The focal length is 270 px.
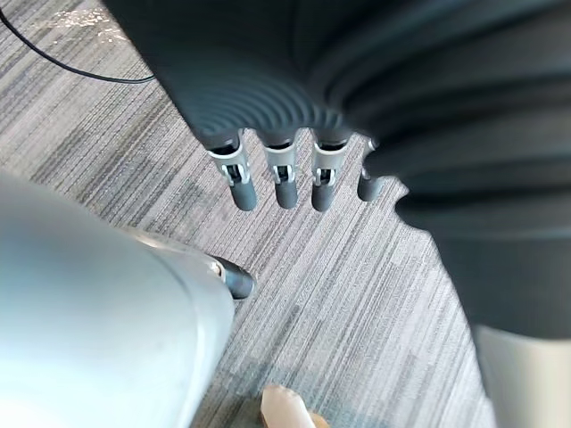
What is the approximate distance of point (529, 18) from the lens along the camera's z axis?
0.039 metres

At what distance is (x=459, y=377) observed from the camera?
644mm

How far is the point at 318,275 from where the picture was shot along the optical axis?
0.592 meters

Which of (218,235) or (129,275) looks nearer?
(129,275)

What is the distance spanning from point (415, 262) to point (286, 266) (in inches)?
12.39

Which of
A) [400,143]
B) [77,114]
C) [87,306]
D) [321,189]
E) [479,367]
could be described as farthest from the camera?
[77,114]

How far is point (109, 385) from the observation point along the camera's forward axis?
10.8 centimetres

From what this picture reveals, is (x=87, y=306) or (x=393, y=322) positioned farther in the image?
(x=393, y=322)

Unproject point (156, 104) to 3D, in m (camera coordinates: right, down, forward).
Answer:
(-0.292, -0.251, 0.576)

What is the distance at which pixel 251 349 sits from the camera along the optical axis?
54.2 centimetres

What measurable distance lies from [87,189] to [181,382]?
53.2cm

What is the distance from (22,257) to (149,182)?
0.500 metres

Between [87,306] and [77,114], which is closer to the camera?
[87,306]

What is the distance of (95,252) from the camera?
12.5 cm

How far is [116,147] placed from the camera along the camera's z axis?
0.549 metres

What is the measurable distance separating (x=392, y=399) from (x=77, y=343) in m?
0.670

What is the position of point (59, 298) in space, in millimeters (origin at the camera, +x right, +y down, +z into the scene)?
(-88, 28, 101)

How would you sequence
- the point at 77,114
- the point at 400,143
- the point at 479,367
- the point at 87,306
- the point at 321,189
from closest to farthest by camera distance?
the point at 400,143
the point at 479,367
the point at 87,306
the point at 321,189
the point at 77,114

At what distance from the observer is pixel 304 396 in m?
0.552

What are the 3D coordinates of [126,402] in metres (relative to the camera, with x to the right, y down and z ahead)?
(-0.072, 0.077, 0.115)

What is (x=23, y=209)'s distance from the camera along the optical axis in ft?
0.387

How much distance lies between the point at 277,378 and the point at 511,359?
0.559 m

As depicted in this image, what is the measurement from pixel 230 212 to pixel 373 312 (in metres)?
0.387
